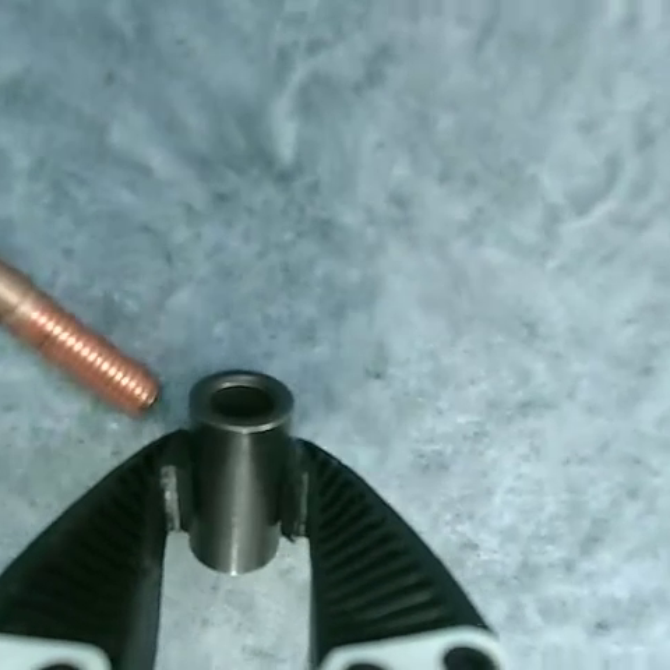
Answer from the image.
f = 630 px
Query: Please report the distance between the lens and the dark cylindrical metal sleeve at (249,457).
Result: I'd estimate 10.8 centimeters.
Query: Check the length of the dark cylindrical metal sleeve at (249,457).
Result: I make the dark cylindrical metal sleeve at (249,457) about 3.9 centimeters.
Query: What gripper opening do I need for the dark cylindrical metal sleeve at (249,457)?
Result: That'd be about 1.7 centimeters.
